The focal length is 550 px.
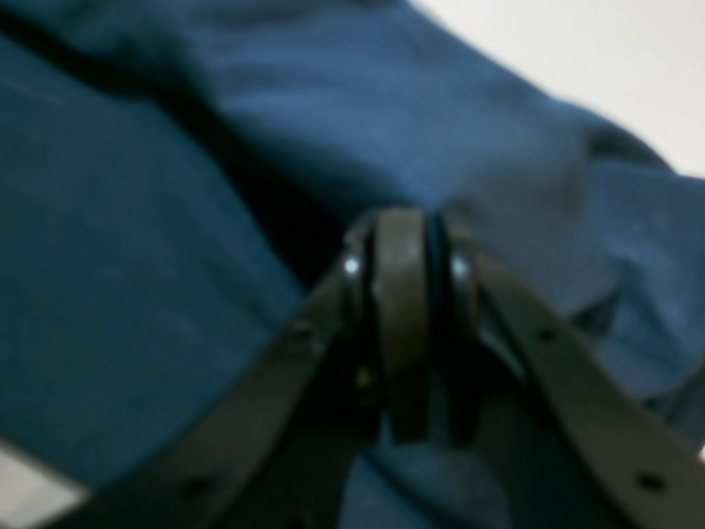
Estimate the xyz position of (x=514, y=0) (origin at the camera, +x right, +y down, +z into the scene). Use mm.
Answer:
(66, -107, 222)

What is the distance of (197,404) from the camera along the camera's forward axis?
0.189m

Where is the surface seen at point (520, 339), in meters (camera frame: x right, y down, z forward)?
(0.025, 0.011, 0.079)

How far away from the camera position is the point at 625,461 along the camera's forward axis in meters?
0.055

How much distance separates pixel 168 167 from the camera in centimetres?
19.6

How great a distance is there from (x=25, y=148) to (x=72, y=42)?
3.8cm

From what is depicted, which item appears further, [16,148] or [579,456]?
[16,148]

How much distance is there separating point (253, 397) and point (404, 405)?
0.036 m

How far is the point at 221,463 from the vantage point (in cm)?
6.1

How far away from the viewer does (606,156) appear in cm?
19.2

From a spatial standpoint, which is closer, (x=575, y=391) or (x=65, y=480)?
(x=575, y=391)

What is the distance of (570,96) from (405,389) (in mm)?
165

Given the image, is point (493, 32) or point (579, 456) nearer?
point (579, 456)

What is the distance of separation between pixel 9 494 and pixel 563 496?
184 mm

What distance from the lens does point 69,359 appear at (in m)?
0.194

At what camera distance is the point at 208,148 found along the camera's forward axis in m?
0.196

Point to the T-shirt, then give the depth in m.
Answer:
[35, 190], 0.197 m

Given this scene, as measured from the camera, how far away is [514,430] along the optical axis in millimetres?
80
